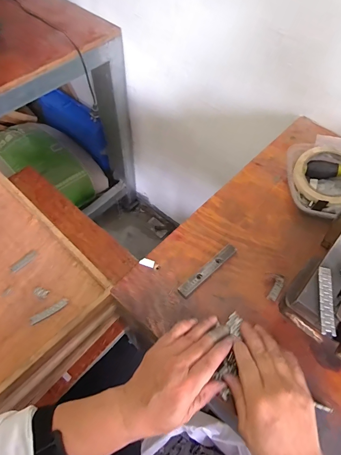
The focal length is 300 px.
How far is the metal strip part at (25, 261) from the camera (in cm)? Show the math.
Edge pixels: (11, 271), (36, 251)
Actual span ≈ 5.4 cm
Span in the image = √((36 - 11)² + (271 - 251)²) = 32 px
Distance = focal length × actual span / span in the image = 300 × 5.4 / 32 = 50.6 cm
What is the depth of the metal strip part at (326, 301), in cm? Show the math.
Edge pixels: (323, 267), (328, 335)
Actual span ≈ 6.7 cm
Span in the image = √((328 - 323)² + (335 - 267)²) = 68 px
Distance = focal length × actual span / span in the image = 300 × 6.7 / 68 = 29.6 cm
